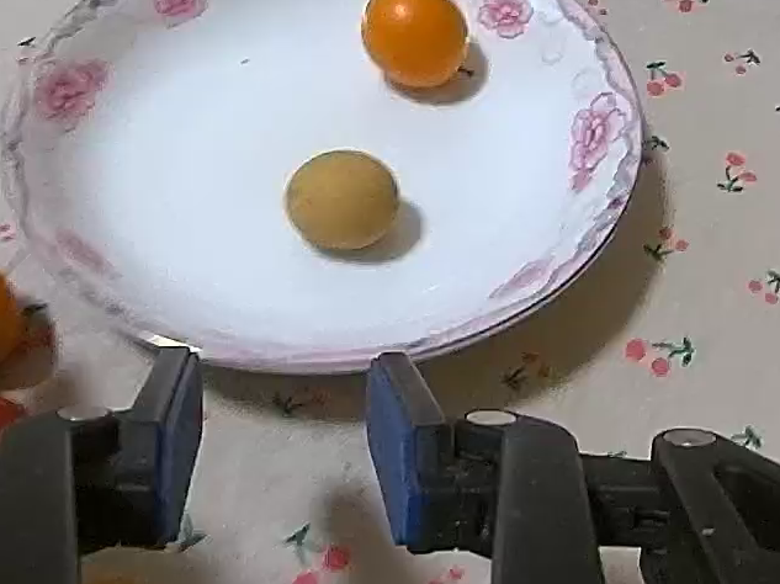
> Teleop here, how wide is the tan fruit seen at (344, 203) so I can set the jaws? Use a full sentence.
Side to side, the width of the tan fruit seen at (344, 203) is about 3.0 centimeters.
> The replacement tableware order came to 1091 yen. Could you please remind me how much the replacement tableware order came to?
The replacement tableware order came to 1091 yen.
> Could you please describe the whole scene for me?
A white plate decorated with pink flowers sits on a pale cloth printed with small red cherries, and it holds one bright orange round item and one tan round item. Part of another orange item shows at the left edge. The two dark gripper jaws with blue inner pads are in the foreground.
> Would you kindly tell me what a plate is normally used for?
A plate is normally used for holding or serving food.
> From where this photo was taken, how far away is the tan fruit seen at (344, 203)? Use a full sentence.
The distance from the camera to the tan fruit seen at (344, 203) is 24.4 centimeters.
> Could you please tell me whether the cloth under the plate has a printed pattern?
Yes, the cloth has a printed pattern.
